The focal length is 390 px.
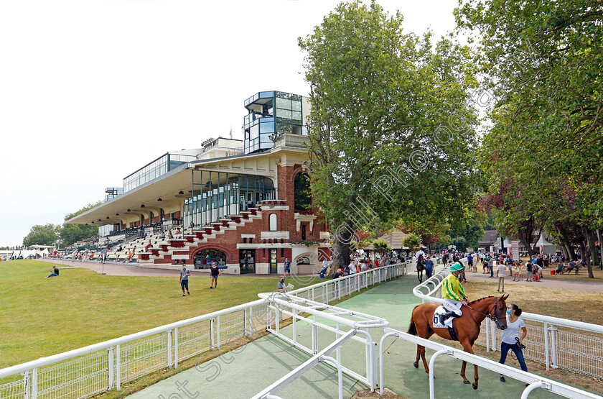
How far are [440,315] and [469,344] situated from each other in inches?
27.3

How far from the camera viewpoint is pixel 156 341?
8164 mm

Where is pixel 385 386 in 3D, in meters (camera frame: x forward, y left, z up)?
(7.12, -1.55, -3.43)

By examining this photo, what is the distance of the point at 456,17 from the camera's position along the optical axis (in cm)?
1662

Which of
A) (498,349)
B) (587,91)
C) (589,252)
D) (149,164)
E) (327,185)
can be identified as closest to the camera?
(498,349)

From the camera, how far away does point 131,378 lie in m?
7.71

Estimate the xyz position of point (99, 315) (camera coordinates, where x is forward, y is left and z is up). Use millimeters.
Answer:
(15414, 8044, -4629)

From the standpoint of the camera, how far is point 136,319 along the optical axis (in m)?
14.5

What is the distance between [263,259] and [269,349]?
2385cm

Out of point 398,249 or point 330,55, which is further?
point 398,249

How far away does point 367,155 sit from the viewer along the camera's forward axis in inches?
902

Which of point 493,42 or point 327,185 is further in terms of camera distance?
point 327,185

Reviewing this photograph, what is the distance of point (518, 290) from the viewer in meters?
20.7

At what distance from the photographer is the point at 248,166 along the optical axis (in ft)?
111

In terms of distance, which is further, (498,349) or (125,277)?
(125,277)

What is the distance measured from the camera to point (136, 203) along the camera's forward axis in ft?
169

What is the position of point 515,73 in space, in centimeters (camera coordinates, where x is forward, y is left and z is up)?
(1465, -811, 475)

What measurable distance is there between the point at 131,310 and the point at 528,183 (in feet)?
55.3

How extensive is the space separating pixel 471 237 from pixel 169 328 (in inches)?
3199

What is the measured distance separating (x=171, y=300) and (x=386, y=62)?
17.3 meters

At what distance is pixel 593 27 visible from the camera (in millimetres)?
11391

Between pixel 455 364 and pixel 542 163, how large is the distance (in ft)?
29.5

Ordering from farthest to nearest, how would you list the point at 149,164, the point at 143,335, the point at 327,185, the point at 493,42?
the point at 149,164 → the point at 327,185 → the point at 493,42 → the point at 143,335
